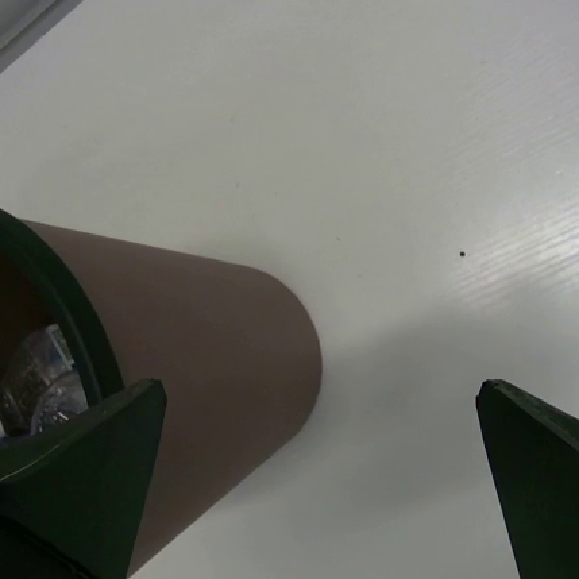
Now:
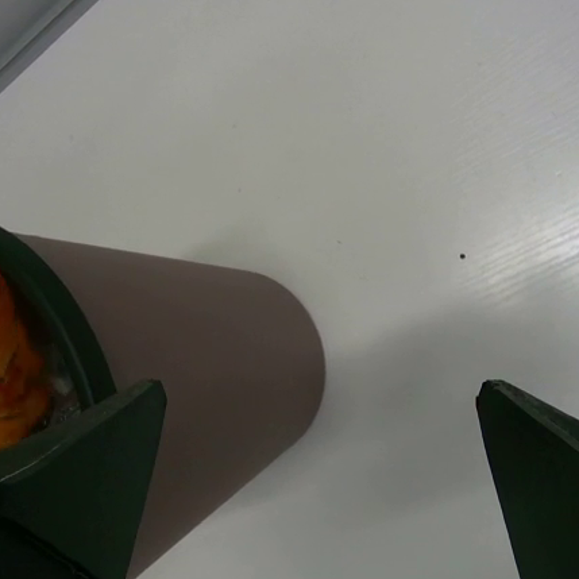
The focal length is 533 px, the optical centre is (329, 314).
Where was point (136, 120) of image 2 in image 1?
[133, 113]
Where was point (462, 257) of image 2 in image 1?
[461, 255]
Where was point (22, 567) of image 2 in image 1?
on the gripper
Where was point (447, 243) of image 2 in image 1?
[446, 241]
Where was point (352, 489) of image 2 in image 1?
[348, 487]
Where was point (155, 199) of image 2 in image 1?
[151, 192]
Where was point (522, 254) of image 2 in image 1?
[522, 253]
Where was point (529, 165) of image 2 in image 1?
[530, 164]
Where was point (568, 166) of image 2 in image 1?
[569, 166]
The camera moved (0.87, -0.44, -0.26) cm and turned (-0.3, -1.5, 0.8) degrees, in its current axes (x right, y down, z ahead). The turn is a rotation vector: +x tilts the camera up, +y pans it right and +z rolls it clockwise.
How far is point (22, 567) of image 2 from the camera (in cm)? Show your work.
In image 1: it moves with the camera, so can't triangulate
Estimated depth ≈ 8.0 cm
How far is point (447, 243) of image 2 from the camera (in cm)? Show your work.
In image 1: (446, 241)
Lens distortion: small
Corrected for the turn = (446, 241) rotated by (0.3, 1.5, -0.8) degrees = (460, 236)
Disparity in x = 460 − 447 = 13 px
Pixels from centre = 460 − 329 = 131 px
Depth = (focal length × move right − pixels from centre × move ahead) / disparity = (533 × 0.87 − 131 × (-0.26)) / 13 = (463.71 − (-34.06)) / 13 = 497.77 / 13 = 38.3 cm
